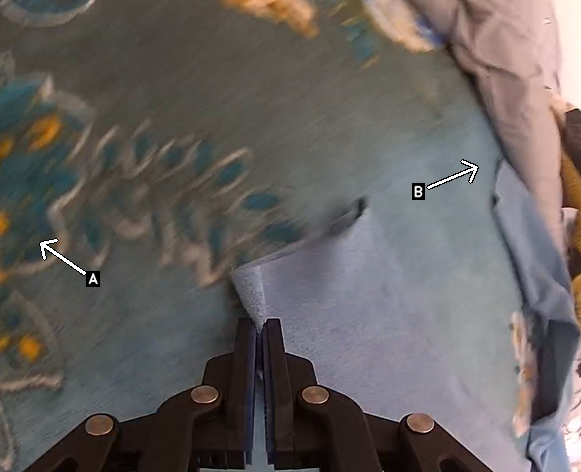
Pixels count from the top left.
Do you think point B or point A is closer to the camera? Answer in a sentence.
Between point B and point A, the one closer to the camera is point A.
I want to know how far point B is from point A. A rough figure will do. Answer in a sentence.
Point A lies at a distance from point B of about 34 cm.
